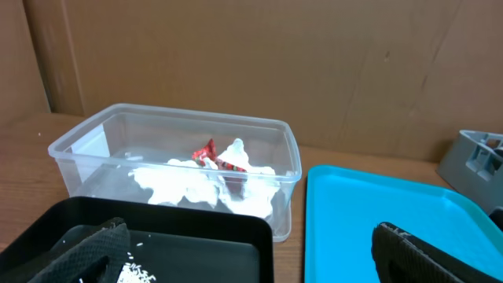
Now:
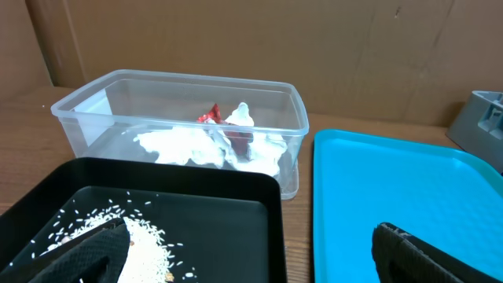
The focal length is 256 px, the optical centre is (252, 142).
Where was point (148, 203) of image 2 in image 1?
[139, 244]
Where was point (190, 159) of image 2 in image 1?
[184, 197]
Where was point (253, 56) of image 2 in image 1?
[249, 90]
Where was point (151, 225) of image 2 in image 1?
[142, 270]
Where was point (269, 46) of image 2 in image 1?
[265, 82]
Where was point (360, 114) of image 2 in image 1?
[353, 148]
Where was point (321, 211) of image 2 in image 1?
[313, 254]
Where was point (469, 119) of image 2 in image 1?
[457, 158]
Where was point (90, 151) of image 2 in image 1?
[84, 186]
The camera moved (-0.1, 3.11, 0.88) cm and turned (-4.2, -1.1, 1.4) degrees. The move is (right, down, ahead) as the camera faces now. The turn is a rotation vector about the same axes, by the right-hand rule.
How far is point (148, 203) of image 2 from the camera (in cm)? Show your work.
In image 1: (139, 244)
Lens distortion: small
Without the rotation = (139, 244) rotated by (4.2, 1.1, -1.4) degrees = (150, 225)
Parallax in y = 225 - 203 = 22 px
Pixels from centre = 225 - 142 = 83 px
Depth = (focal length * move down - pixels from centre * move ahead) / parallax = (256 * 3.11 - 83 * 0.88) / 22 = (796.16 - 73.04) / 22 = 723.12 / 22 = 32.9 cm
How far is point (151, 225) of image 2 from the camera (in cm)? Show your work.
In image 1: (142, 270)
Lens distortion: small
Without the rotation = (142, 270) rotated by (4.2, 1.1, -1.4) degrees = (154, 249)
Parallax in y = 249 - 225 = 24 px
Pixels from centre = 249 - 142 = 107 px
Depth = (focal length * move down - pixels from centre * move ahead) / parallax = (256 * 3.11 - 107 * 0.88) / 24 = (796.16 - 94.16) / 24 = 702 / 24 = 29.2 cm
